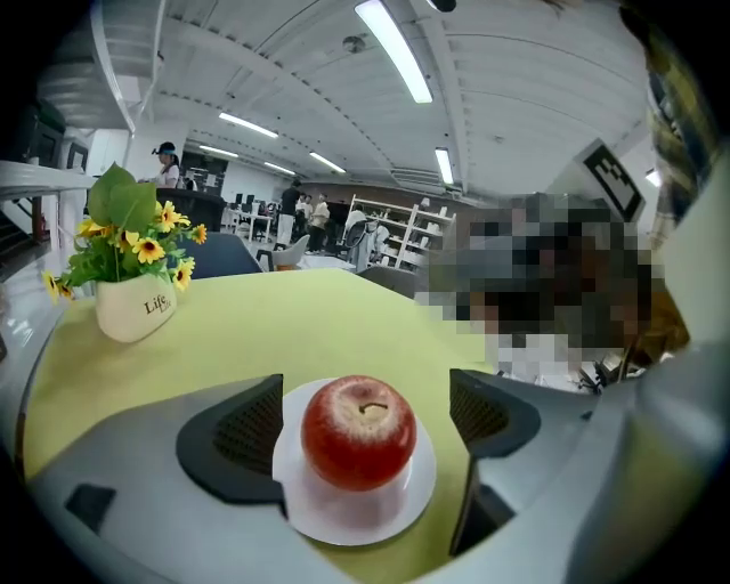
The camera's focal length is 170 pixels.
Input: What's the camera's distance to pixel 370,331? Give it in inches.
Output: I'd say 13.0 in.
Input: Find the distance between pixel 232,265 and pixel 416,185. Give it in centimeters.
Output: Estimated: 474.7 cm.
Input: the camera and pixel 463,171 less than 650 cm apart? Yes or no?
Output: yes
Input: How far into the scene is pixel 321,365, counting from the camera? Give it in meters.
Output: 0.207 m or so.
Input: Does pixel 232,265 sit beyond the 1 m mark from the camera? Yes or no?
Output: no
